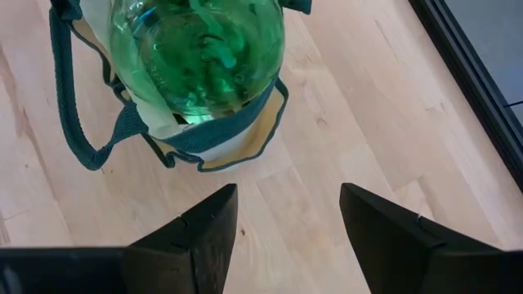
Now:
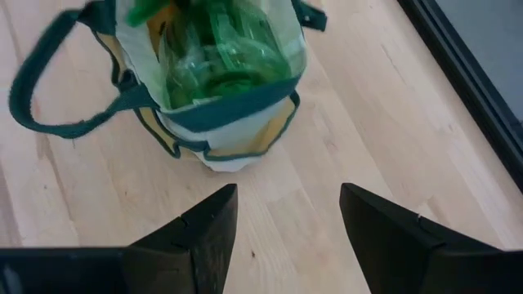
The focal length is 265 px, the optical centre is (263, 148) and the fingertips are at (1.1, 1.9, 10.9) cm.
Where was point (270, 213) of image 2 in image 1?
[261, 191]
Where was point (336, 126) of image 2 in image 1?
[327, 103]
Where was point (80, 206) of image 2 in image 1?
[64, 185]
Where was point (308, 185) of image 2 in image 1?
[299, 163]
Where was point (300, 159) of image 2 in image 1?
[291, 137]
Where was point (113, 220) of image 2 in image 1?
[100, 200]
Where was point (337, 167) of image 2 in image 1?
[328, 145]
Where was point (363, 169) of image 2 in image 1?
[354, 148]
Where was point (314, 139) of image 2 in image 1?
[304, 115]
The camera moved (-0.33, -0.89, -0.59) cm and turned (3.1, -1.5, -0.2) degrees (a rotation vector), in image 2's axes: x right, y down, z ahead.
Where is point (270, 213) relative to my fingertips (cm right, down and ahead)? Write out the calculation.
Same point in image 1: (261, 191)
Lens distortion: small
Corrected for the turn = (261, 191) rotated by (-3.1, 1.5, 0.2) degrees = (268, 206)
Shift in y = 206 - 213 = -7 px, too small to triangulate
Depth ≈ 28.8 cm
Right of the camera = (x - centre x) · depth / focal length = (270 - 263) · 28.8 / 265 = 0.8 cm
Down from the camera = (y - centre y) · depth / focal length = (213 - 148) · 28.8 / 265 = 7.1 cm
Offset = (right, down, depth) - fingertips = (0.8, 7.1, 28.8) - (1.1, 1.9, 10.9) = (-0.3, 5.2, 17.9) cm
Would the fingertips close on that exact spot? no
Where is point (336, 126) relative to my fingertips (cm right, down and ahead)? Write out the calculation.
Same point in image 1: (327, 103)
Lens distortion: small
Corrected for the turn = (327, 103) rotated by (-3.1, 1.5, 0.2) degrees = (334, 118)
Shift in y = 118 - 126 = -8 px, too small to triangulate
Depth ≈ 32.3 cm
Right of the camera ≈ 9.0 cm
Down from the camera ≈ -2.8 cm
Offset = (right, down, depth) - fingertips = (9.0, -2.8, 32.3) - (1.1, 1.9, 10.9) = (7.9, -4.7, 21.4) cm
Would the fingertips close on that exact spot? no
